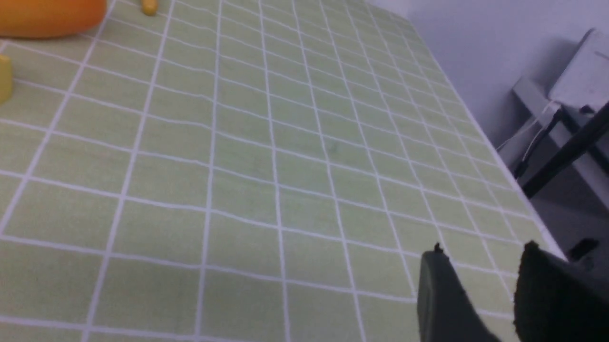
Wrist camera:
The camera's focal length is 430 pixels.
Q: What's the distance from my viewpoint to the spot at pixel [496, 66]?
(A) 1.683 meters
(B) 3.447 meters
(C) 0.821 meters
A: (C)
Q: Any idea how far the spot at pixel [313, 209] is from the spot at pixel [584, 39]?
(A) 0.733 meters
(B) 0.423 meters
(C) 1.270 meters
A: (A)
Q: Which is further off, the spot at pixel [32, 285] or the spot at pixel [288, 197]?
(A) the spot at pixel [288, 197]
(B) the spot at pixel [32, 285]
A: (A)
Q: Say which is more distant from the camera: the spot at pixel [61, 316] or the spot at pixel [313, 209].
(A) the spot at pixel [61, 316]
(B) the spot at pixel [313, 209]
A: (B)
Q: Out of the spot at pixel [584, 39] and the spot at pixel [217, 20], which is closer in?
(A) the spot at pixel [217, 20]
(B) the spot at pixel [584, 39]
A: (A)
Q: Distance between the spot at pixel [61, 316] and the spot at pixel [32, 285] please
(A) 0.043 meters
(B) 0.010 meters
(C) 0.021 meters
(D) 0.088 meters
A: (C)
